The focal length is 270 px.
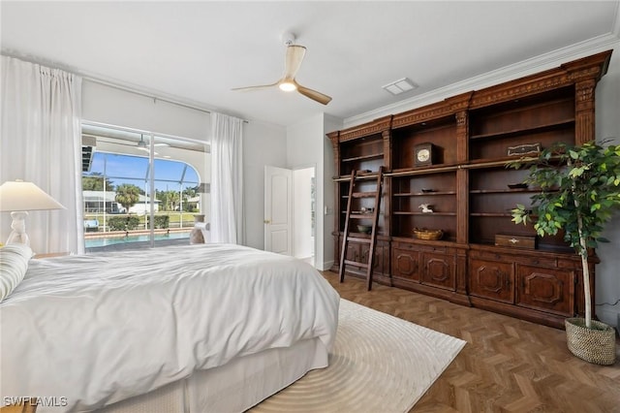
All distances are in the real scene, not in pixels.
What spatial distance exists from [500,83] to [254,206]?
166 inches

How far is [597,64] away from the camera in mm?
2508

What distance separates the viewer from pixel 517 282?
296cm

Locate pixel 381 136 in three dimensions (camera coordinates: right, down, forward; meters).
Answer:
(1.25, -1.23, 4.66)

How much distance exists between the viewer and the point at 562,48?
2.91m

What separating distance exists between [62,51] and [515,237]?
5475 mm

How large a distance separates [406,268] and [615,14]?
3.36 m

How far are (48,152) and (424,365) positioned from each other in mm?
4537

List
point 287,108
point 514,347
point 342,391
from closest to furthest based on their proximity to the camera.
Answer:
point 342,391 < point 514,347 < point 287,108

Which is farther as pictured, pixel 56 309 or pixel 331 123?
pixel 331 123

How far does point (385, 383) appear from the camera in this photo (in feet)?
6.04

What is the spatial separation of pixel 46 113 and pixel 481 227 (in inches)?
222

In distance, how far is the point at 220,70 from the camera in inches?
131

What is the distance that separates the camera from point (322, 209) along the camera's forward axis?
16.6 feet

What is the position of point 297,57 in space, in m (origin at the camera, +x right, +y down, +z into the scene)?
(-0.11, -1.34, 2.40)

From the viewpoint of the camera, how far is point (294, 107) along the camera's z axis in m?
4.60

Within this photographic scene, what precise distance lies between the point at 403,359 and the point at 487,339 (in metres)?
0.96

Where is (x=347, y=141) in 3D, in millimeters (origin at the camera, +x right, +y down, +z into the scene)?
(685, -1201, 4887)

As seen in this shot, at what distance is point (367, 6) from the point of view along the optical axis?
2.27 meters

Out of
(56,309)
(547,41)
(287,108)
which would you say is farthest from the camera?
(287,108)

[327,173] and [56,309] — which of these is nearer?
[56,309]

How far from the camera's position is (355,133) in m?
4.70

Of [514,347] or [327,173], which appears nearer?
[514,347]
